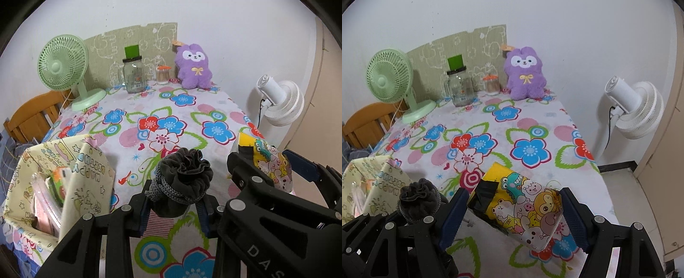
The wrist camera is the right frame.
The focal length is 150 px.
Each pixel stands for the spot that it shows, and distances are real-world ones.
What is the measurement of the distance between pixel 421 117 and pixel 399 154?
212 mm

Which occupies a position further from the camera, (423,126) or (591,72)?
(591,72)

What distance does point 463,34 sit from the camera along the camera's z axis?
1.492 ft

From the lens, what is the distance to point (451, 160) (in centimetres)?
29.3

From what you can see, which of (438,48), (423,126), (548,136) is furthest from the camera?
(438,48)

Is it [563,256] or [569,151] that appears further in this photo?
[569,151]

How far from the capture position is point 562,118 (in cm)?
38.2

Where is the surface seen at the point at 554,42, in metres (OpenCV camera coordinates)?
(0.164, -0.399, 0.488)

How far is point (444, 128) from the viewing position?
0.40 metres

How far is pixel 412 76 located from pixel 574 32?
64.1 centimetres

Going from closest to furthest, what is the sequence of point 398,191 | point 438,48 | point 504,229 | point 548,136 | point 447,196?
1. point 504,229
2. point 398,191
3. point 447,196
4. point 548,136
5. point 438,48

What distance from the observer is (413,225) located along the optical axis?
0.06m

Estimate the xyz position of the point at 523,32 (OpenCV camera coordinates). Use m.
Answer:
(0.039, -0.422, 0.466)

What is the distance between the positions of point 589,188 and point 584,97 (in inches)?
22.13

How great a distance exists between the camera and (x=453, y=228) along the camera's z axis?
75mm

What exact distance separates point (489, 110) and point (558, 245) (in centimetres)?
40.0

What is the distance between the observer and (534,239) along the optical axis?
0.08m

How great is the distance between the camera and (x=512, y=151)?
29.7cm

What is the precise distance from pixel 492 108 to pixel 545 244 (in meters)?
0.42

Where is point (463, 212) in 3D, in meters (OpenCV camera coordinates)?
(-0.037, 0.054, 0.095)

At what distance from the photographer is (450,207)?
0.08 meters

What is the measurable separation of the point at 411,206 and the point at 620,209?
1209 mm
